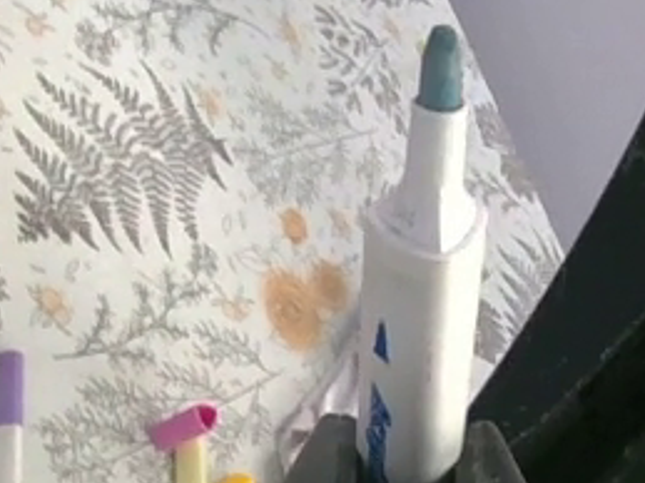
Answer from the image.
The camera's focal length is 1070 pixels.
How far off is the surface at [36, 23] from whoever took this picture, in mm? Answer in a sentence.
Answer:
The range from the camera to the surface at [36, 23] is 515 mm.
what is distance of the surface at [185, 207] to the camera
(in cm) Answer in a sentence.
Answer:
In this image, the depth of the surface at [185, 207] is roughly 54.1 cm.
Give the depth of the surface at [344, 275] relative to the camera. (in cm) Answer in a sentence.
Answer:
In this image, the depth of the surface at [344, 275] is roughly 62.2 cm.
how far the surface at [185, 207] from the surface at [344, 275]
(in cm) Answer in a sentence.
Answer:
The actual distance between the surface at [185, 207] and the surface at [344, 275] is close to 12.0 cm.
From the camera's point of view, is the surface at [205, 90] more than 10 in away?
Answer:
Yes.
